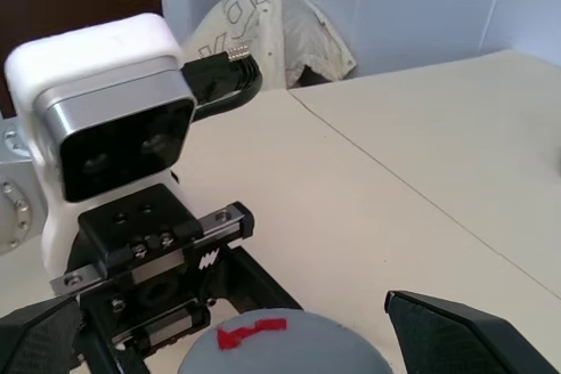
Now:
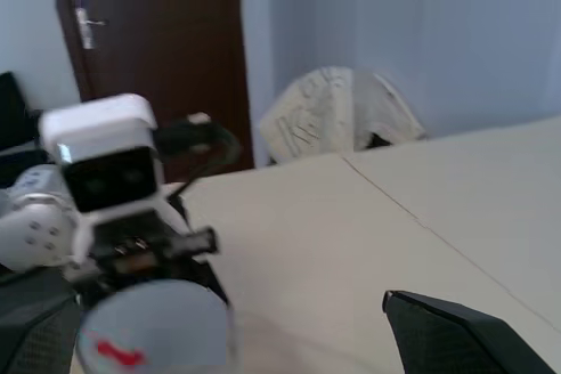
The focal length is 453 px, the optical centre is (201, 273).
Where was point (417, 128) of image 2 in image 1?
[350, 61]
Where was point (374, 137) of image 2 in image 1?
[306, 70]
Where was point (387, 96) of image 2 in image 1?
[318, 24]
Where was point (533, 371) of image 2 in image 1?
on the gripper
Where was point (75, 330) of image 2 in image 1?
on the gripper
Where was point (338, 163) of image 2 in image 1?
[289, 103]
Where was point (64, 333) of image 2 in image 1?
on the gripper
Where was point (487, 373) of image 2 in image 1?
on the gripper
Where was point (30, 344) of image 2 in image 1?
on the gripper
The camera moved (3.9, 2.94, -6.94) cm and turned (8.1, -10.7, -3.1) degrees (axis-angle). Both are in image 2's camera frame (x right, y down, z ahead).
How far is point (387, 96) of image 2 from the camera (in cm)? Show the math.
In image 1: (318, 24)
Lens distortion: small
Without the rotation = (318, 24) rotated by (-8.1, 10.7, 3.1) degrees = (415, 97)
Parallax in x = 415 - 387 = 28 px
Pixels from centre = 415 - 201 = 214 px
Depth = (focal length · move right - pixels from centre · move ahead) / parallax = (453 · 3.9 - 214 · (-6.94)) / 28 = (1766.7 - (-1485.16)) / 28 = 3251.86 / 28 = 116.1 cm
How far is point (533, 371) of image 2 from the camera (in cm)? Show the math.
In image 1: it moves with the camera, so can't triangulate
Depth by eye ≈ 6.4 cm
